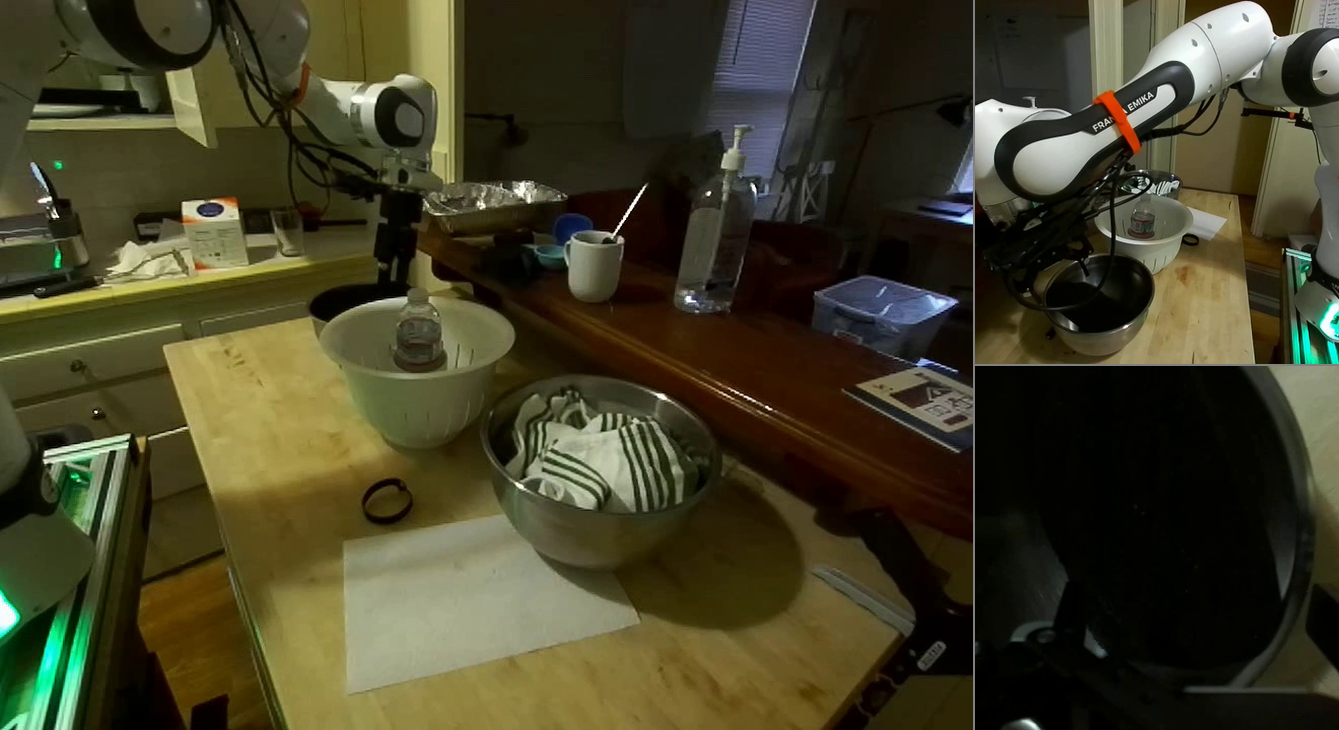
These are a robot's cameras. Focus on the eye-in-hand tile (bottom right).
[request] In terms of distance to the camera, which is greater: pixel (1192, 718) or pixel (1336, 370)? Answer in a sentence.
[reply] Pixel (1336, 370) sits farther back.
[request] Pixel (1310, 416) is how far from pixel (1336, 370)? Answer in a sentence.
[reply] The distance is about 0.027 m.
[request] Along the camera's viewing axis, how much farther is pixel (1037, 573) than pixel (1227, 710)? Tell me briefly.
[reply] Estimated 0.183 m.
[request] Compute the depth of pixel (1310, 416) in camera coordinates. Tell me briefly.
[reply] Maybe 0.260 m.
